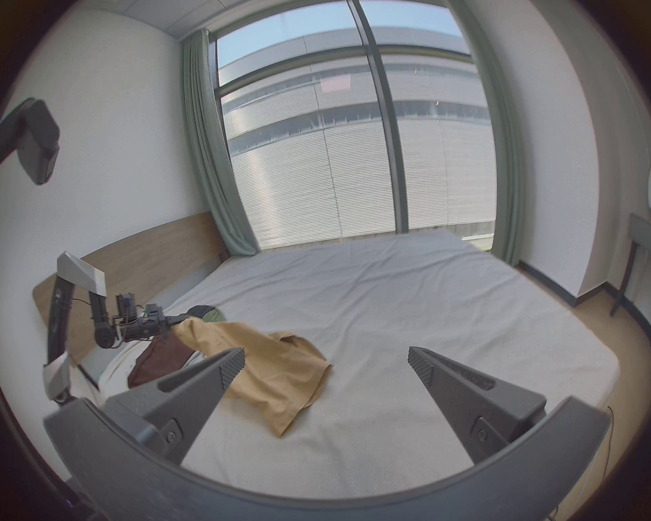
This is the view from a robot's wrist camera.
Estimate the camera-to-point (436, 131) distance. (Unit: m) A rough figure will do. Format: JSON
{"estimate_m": 1.1}
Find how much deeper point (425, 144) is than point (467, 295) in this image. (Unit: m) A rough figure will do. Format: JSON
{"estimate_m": 0.6}
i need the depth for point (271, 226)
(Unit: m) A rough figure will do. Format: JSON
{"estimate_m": 1.5}
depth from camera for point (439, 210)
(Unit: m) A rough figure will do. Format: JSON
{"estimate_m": 1.3}
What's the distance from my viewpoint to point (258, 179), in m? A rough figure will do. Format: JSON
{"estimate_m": 1.4}
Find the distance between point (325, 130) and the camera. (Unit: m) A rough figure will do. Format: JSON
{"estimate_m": 1.2}
